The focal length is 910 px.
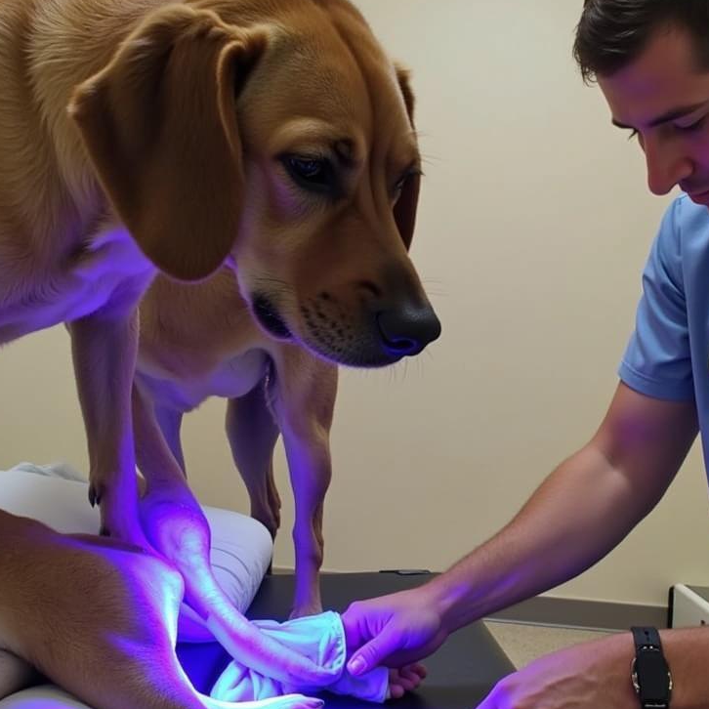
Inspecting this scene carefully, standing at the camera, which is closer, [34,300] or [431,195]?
[34,300]

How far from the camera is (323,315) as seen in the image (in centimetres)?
91

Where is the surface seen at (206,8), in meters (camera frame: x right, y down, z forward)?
(-0.15, -0.35, 0.94)

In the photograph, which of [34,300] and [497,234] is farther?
[497,234]

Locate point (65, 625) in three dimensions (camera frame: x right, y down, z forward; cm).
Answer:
(-30, 28, 95)

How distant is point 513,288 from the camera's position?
2.91m

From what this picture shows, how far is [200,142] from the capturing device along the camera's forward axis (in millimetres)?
862

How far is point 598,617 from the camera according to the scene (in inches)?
113

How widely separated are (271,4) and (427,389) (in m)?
2.08

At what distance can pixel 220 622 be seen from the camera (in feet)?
3.85

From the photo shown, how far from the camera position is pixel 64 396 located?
2.30 m

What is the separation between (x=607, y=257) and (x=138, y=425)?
1881mm

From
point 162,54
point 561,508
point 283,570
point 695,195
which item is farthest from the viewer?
point 283,570

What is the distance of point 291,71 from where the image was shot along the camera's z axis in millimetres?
907

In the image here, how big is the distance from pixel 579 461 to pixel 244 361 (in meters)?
0.61

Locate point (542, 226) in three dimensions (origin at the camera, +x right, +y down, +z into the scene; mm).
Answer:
(600, -410, 2879)

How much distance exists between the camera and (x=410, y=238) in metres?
1.11

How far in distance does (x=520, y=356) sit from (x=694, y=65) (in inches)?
76.2

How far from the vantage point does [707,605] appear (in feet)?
8.37

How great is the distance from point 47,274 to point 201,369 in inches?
23.7

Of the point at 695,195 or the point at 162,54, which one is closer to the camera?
the point at 162,54

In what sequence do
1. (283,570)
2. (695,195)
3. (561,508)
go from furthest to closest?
(283,570) → (561,508) → (695,195)

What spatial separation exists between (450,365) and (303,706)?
1.95 meters
